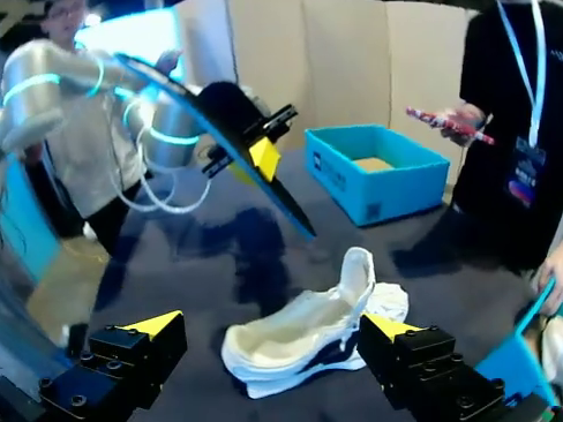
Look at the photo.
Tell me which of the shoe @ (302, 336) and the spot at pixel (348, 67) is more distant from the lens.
The spot at pixel (348, 67) is farther.
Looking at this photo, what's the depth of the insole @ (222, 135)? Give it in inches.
I'd say 6.4 inches.
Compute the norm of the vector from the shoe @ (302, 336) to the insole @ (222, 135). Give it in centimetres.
That's roughly 25.2 centimetres.
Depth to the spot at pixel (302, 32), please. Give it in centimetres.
Somewhere near 170.6 centimetres.
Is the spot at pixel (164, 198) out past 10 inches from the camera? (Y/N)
Y
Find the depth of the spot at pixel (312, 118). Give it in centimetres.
It's 212.4 centimetres away.
